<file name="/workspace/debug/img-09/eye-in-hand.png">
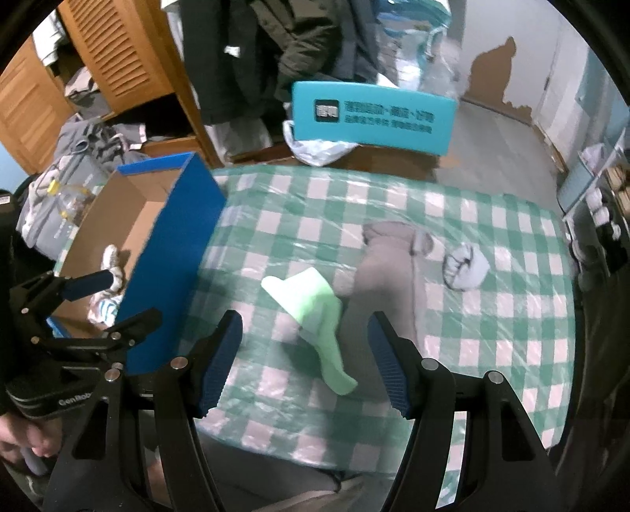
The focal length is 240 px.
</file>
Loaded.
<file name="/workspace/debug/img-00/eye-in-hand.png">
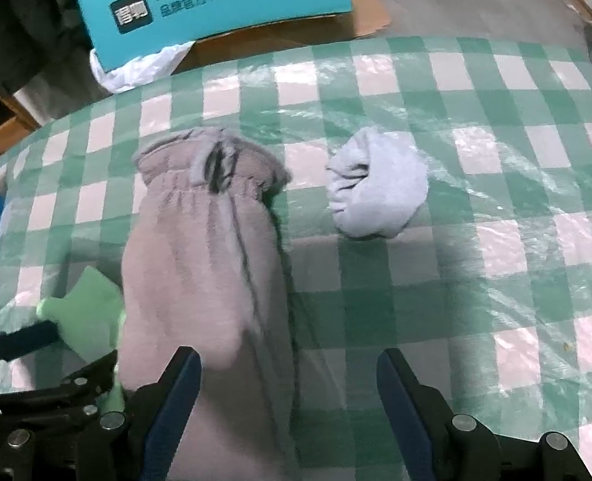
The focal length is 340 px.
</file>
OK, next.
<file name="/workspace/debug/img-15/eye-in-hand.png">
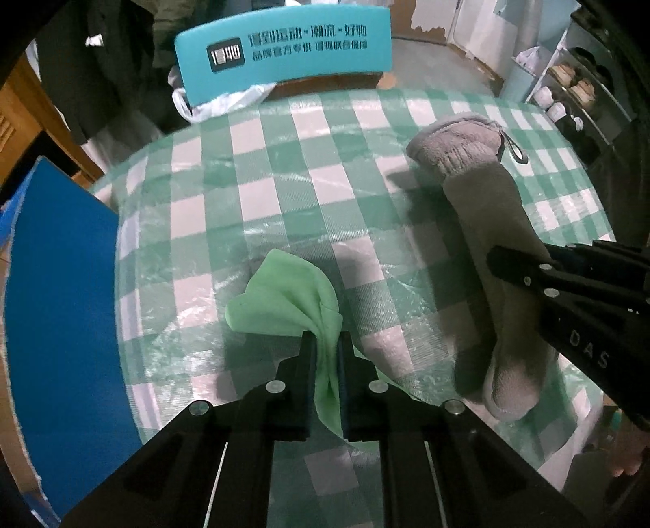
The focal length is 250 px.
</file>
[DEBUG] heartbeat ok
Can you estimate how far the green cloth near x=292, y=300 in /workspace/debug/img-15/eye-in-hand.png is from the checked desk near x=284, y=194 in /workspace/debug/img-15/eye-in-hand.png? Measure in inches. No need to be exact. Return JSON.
{"estimate_in": 4}
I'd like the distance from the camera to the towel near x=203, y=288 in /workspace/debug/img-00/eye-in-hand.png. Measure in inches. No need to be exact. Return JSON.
{"estimate_in": 7}
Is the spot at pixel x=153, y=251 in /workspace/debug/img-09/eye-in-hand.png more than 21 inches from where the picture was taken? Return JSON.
{"estimate": false}
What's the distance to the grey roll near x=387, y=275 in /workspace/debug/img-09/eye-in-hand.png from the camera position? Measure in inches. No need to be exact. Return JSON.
{"estimate_in": 10}
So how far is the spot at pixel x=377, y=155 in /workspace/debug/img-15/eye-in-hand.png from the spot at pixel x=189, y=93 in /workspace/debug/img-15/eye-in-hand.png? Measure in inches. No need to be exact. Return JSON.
{"estimate_in": 12}
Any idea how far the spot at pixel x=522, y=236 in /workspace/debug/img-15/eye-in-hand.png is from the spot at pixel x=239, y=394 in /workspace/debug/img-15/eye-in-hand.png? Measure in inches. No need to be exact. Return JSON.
{"estimate_in": 8}
